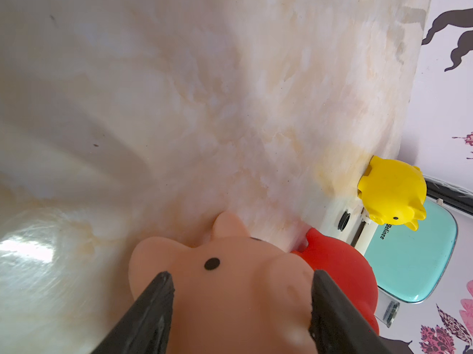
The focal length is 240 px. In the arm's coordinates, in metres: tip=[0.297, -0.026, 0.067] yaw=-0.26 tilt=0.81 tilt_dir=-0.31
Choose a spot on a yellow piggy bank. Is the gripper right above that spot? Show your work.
Yellow piggy bank: at (393, 182)
Spot straight below the gripper: (162, 214)
Gap right in the image ~ 0.402 m
Gap up in the image ~ -0.166 m (measured parallel to the ground, though from here the point appears above the landing spot)
Image right, in the arm's axes = (cos(yaw), sin(yaw)) = (cos(-0.26), sin(-0.26)) = (0.966, -0.257)
Image up, in the arm's axes = (-sin(yaw), cos(yaw)) = (0.257, 0.966)
Move = gap right * image right + gap up * image up = 0.402 * (0.966, -0.257) + (-0.166) * (0.257, 0.966) = (0.346, -0.264) m
Goal = tip + move = (0.297, -0.026) + (0.346, -0.264) = (0.643, -0.290) m
Length of the move = sqrt(0.346**2 + (-0.264)**2) = 0.435 m
Lined up (within 0.02 m)? 0.435 >= 0.02, so no
